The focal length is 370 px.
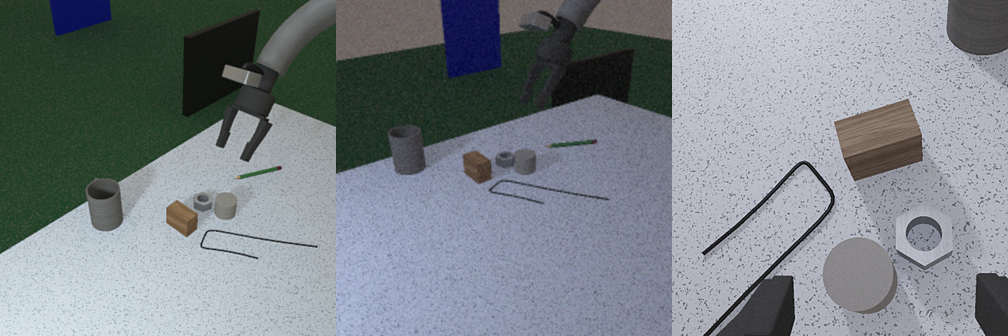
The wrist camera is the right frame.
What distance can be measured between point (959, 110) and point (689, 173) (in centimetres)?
24.6

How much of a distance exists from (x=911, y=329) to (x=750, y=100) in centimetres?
24.9

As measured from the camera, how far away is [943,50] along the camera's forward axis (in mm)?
339

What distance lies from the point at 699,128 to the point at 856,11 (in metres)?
0.197

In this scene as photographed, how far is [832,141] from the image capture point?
324 mm

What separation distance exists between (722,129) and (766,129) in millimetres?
44

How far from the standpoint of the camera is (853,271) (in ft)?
0.776

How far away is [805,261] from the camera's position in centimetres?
28.6

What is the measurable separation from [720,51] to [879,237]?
265 mm

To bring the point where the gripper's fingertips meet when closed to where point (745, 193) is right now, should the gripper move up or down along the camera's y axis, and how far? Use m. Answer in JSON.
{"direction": "up", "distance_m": 0.026}

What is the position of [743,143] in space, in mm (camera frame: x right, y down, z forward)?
(-89, -23, 343)

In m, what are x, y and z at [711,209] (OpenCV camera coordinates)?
(-0.110, 0.035, 0.322)

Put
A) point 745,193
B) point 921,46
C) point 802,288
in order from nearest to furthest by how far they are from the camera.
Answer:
point 802,288, point 745,193, point 921,46

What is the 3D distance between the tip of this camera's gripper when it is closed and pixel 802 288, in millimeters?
154

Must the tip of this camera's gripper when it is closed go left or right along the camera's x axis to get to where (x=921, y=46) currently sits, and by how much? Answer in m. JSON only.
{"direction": "right", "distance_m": 0.060}

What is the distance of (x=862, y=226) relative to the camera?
11.31 inches

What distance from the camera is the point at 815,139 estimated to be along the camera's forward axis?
32.8cm

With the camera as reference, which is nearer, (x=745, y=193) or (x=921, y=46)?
(x=745, y=193)

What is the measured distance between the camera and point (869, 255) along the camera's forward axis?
0.238 meters

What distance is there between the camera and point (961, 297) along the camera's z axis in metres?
0.252

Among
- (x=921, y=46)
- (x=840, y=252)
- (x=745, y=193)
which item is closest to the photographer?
(x=840, y=252)

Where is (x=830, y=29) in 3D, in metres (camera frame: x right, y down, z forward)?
(-0.010, -0.142, 0.379)

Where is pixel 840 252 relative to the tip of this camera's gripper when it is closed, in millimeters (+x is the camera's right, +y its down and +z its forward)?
(-16, 8, 107)

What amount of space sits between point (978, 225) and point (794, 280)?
0.144 meters

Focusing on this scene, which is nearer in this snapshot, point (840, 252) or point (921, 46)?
point (840, 252)

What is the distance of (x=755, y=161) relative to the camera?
33.2 cm
